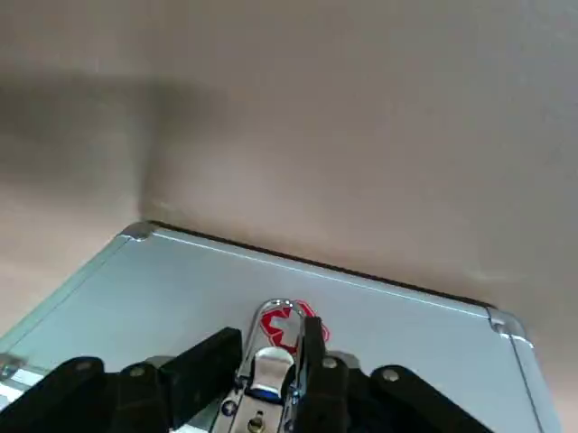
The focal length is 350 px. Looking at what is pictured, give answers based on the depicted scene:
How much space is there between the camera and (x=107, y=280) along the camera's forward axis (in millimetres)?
184

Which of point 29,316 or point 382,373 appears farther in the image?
point 29,316

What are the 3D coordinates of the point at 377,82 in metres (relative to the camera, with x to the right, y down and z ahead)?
(0.039, -0.062, 0.154)

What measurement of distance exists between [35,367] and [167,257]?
80 millimetres

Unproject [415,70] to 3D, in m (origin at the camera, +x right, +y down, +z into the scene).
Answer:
(0.053, -0.064, 0.148)

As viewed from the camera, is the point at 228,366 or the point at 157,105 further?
the point at 157,105

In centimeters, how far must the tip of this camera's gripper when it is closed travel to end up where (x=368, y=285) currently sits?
7.2

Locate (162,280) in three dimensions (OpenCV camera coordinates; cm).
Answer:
(-6.9, 3.2, 18.8)

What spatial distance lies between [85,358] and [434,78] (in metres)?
0.17

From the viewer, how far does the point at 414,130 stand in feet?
0.53

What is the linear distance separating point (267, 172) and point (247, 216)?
0.03 m

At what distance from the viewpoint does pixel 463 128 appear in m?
0.15

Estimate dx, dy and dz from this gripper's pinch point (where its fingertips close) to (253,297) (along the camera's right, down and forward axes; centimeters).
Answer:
(-1.1, -1.1, 2.9)

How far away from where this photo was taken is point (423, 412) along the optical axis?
86 millimetres

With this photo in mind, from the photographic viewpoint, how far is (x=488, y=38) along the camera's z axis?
0.446ft

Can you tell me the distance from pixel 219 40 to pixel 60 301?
0.15 metres

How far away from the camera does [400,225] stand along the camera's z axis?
18.9cm

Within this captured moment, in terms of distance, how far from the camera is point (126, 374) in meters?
0.10

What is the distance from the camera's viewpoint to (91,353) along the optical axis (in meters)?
0.15

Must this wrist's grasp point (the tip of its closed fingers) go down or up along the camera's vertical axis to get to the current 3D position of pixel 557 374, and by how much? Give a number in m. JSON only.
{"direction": "down", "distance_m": 0.045}

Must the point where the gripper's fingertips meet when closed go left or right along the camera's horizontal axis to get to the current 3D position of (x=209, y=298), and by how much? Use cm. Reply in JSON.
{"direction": "left", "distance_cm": 3.3}

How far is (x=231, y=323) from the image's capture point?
0.17 metres

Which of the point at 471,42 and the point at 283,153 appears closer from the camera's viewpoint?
the point at 471,42

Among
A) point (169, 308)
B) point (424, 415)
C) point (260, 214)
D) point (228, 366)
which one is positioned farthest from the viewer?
point (260, 214)

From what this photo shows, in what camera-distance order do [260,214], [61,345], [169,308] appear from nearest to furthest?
[61,345] < [169,308] < [260,214]

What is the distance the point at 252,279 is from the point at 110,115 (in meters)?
0.12

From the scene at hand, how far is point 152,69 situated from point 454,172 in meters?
0.16
